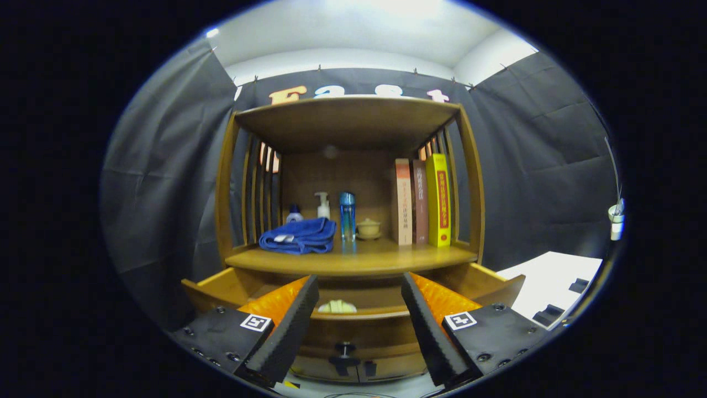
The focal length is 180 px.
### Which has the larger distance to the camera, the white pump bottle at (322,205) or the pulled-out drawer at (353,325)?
The white pump bottle

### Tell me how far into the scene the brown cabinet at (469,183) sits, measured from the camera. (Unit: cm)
36.1 centimeters

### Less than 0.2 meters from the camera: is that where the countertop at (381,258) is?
No

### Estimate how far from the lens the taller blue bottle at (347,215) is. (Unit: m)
0.655 meters

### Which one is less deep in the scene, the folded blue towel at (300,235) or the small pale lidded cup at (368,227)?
The folded blue towel

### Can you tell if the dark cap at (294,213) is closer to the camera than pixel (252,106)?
Yes

